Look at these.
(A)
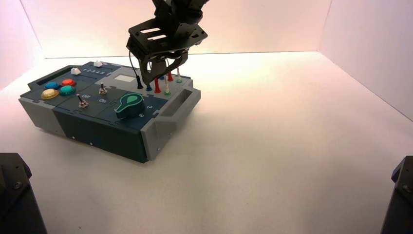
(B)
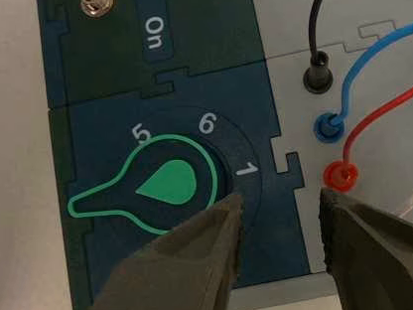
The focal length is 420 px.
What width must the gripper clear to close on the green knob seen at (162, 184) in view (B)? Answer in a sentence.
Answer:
I'd say 2.0 centimetres.
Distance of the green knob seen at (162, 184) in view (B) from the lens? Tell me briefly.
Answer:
Approximately 17.5 centimetres.
